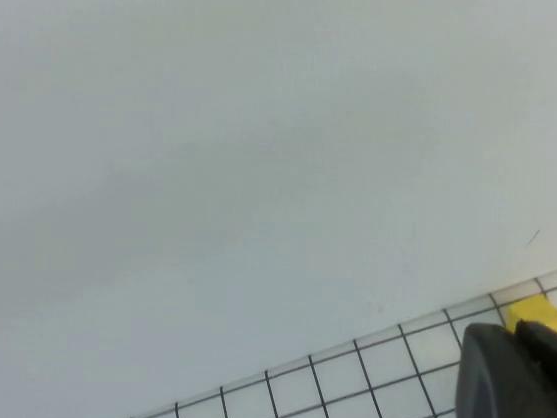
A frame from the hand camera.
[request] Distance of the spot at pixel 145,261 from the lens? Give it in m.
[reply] The depth is 0.450 meters.
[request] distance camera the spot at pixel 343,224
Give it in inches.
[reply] It's 18.9 inches away.
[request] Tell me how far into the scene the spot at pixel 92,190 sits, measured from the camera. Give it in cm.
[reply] Its depth is about 37.8 centimeters.
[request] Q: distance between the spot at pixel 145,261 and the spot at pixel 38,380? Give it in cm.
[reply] Straight line: 18.4 centimeters.
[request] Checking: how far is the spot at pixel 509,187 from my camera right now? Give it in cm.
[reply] 50.0 centimeters or so.
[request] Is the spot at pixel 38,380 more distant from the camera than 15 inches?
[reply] Yes
